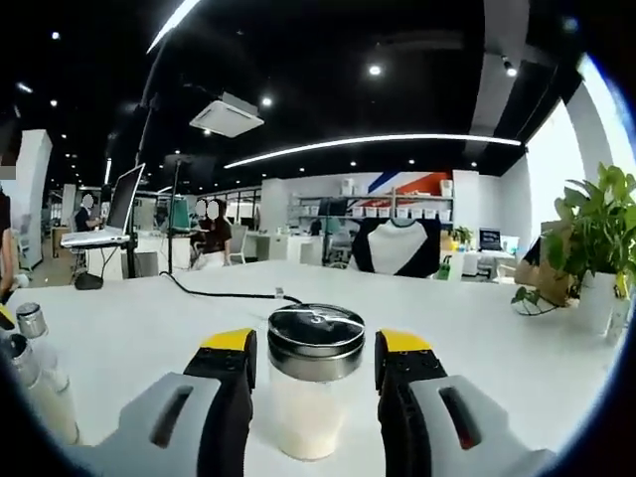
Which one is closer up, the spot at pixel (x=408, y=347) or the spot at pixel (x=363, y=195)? the spot at pixel (x=408, y=347)
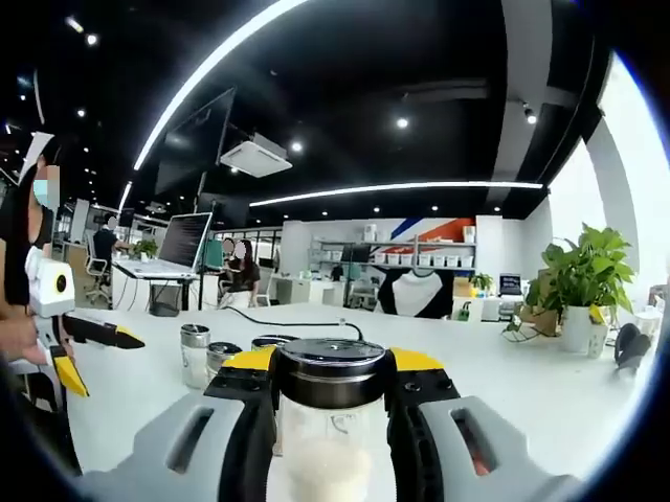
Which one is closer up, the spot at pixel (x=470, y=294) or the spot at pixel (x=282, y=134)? the spot at pixel (x=470, y=294)
